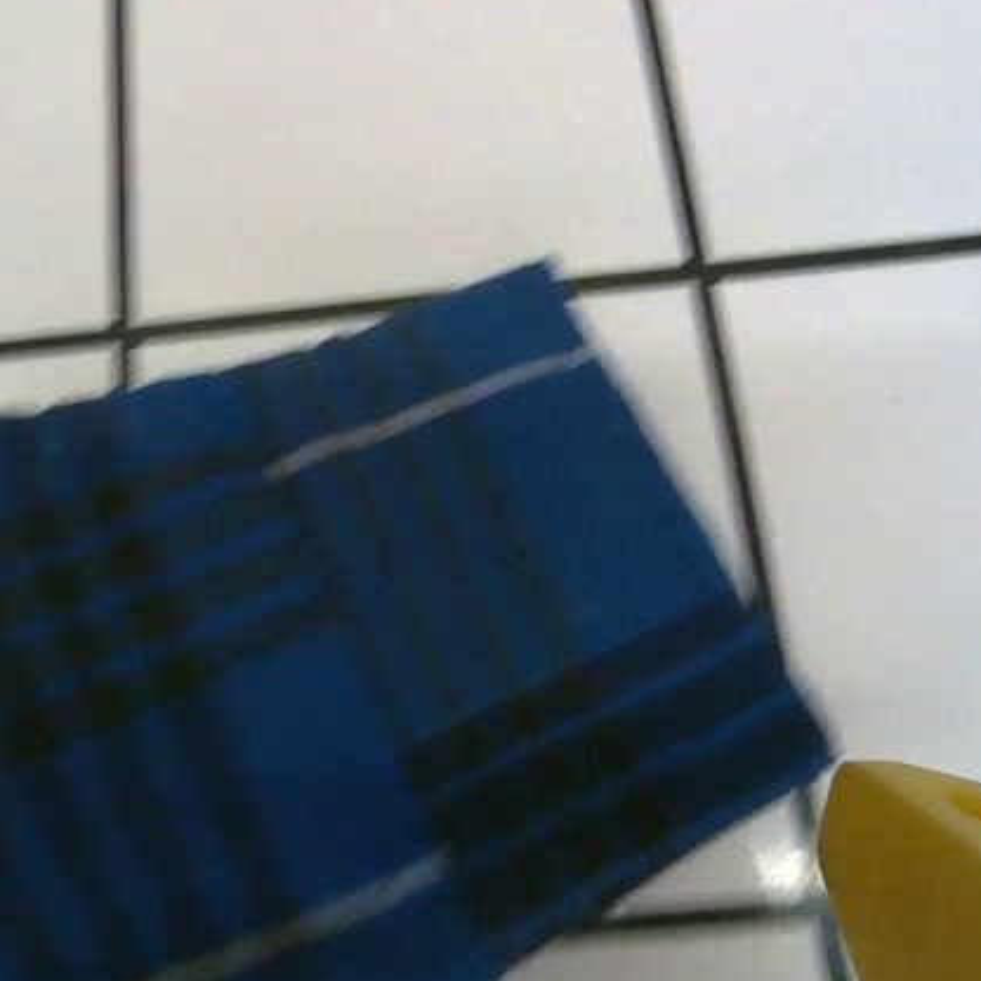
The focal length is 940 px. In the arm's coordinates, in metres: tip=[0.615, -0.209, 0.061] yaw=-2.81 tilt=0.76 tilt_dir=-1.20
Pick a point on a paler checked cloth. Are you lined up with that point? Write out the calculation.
Paler checked cloth: at (319, 668)
Spot straight below the gripper: (394, 791)
Offset right in the picture ≈ -0.011 m
Offset up in the picture ≈ 0.018 m
Picture right, in the arm's axes = (cos(yaw), sin(yaw)) = (cos(-2.81), sin(-2.81)) = (-0.946, -0.326)
Picture up, in the arm's axes = (-sin(yaw), cos(yaw)) = (0.326, -0.946)
Move = offset right × picture right + offset up × picture up = -0.011 × (-0.946, -0.326) + 0.018 × (0.326, -0.946) = (0.016, -0.013) m
Goal = tip + move = (0.615, -0.209) + (0.016, -0.013) = (0.631, -0.222) m
Length of the move = √(0.016² + (-0.013)²) = 0.021 m
Lined up (within 0.02 m)? 0.021 ≥ 0.02, so no
